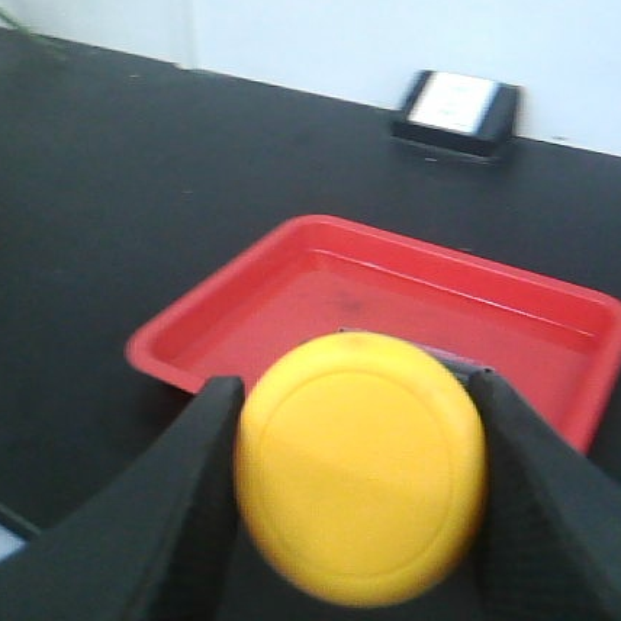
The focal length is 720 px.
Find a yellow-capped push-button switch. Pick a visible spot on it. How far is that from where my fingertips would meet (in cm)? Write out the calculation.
Where the fingertips would meet: at (354, 428), depth ≈ 12.0 cm
Yellow-capped push-button switch: at (360, 440), depth ≈ 10.5 cm
Ahead = object depth − fingertip depth = 10.5 − 12.0 = -1.5 cm
Right of the fingertips ≈ 0.1 cm
Down from the fingertips ≈ -0.2 cm
Distance = √(ahead² + right² + down²) = √((-1.5)² + 0.1² + (-0.2)²) = 1.5 cm
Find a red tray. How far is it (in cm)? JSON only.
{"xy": [321, 276], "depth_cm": 67.7}
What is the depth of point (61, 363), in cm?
57.5
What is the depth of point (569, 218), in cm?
77.8
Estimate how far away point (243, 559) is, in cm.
42.6
